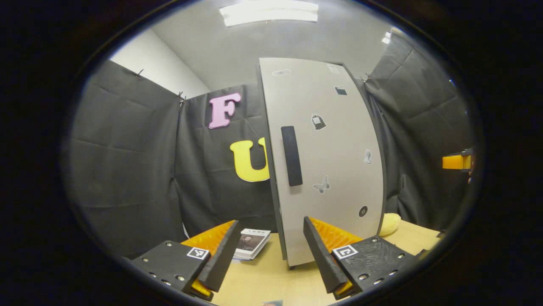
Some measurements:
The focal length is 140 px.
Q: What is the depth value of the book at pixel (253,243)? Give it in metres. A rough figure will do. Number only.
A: 0.52
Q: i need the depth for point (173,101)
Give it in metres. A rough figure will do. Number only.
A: 0.95
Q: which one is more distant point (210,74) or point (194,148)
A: point (210,74)
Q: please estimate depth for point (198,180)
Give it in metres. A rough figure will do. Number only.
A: 0.89
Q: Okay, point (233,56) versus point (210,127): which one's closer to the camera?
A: point (210,127)
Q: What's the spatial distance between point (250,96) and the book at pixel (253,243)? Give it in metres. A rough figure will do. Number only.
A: 1.18
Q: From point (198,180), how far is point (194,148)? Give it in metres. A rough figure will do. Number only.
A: 0.29
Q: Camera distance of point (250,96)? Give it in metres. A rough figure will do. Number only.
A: 1.05
